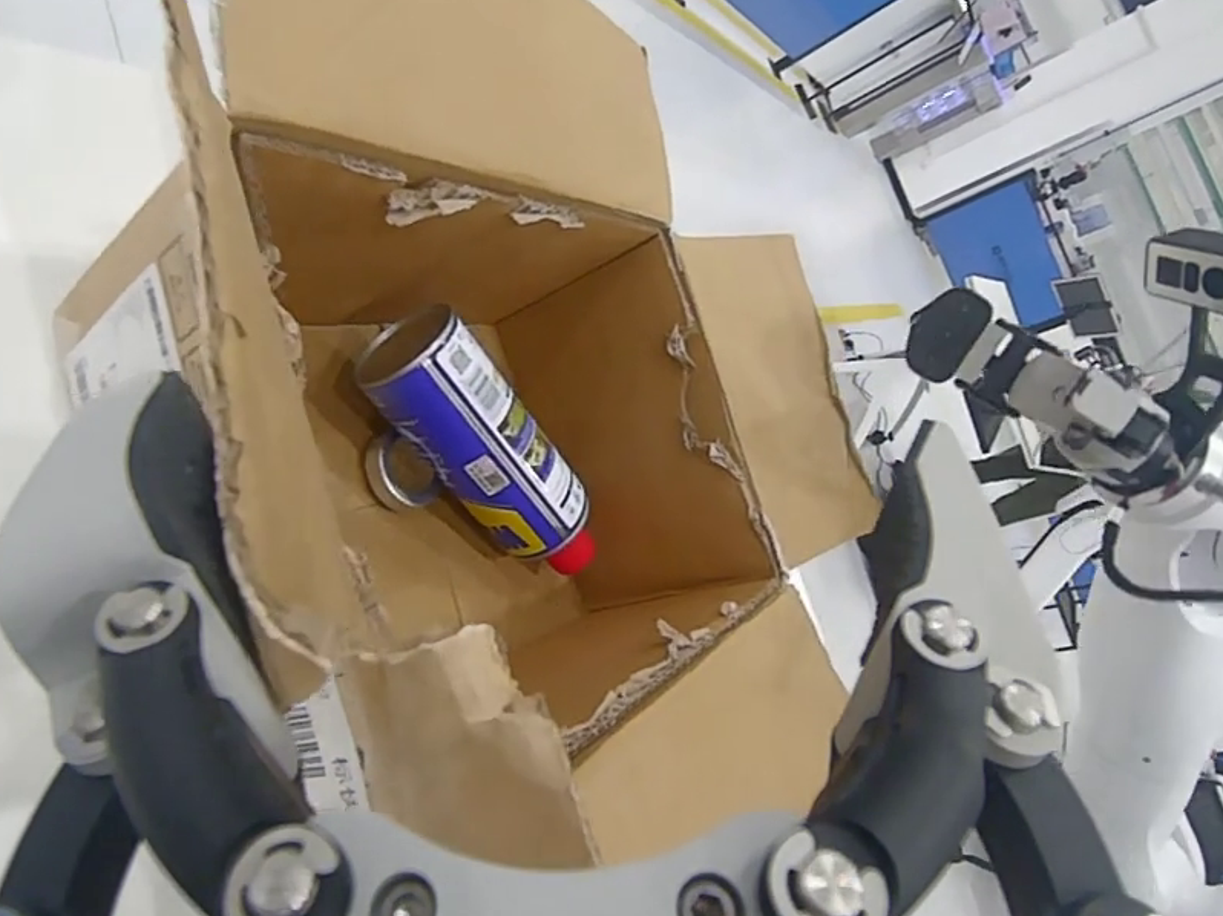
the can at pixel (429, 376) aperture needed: 6 cm.
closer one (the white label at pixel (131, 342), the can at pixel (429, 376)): The white label.
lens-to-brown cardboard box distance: 30 cm.
